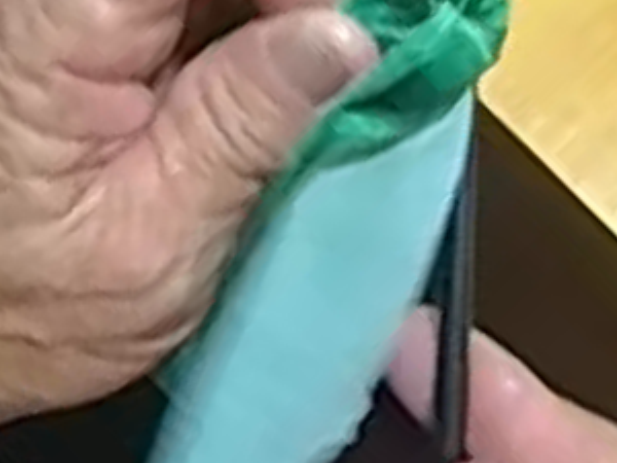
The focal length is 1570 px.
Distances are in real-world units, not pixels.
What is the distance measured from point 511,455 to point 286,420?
4.0 cm

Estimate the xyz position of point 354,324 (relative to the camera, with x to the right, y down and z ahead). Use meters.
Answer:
(0.008, 0.016, 0.276)

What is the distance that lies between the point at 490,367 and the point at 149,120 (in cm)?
7.5

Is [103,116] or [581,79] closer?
[103,116]

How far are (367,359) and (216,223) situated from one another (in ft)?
0.121

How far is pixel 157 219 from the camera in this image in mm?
268

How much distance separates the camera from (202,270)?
0.887ft

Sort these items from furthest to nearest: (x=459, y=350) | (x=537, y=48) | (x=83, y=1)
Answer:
(x=537, y=48)
(x=459, y=350)
(x=83, y=1)

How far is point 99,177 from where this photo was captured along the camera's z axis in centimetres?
26.9

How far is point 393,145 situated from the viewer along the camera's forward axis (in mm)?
262

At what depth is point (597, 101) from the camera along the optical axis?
39.9 centimetres

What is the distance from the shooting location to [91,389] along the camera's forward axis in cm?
28.5

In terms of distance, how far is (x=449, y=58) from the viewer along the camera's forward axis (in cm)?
26.1

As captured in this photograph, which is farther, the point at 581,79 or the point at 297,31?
the point at 581,79

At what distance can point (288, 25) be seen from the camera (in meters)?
0.267

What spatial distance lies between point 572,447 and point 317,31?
0.279ft

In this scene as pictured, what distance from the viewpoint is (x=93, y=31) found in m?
0.256

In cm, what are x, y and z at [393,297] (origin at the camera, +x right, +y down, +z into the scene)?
(1.5, 1.2, 27.9)

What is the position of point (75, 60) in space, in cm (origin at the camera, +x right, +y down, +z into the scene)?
(-3.9, -2.8, 25.7)

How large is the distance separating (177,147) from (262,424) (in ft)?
0.164

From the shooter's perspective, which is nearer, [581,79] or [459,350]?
[459,350]

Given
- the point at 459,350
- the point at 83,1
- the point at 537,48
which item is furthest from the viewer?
the point at 537,48

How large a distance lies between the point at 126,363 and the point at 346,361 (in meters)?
0.039
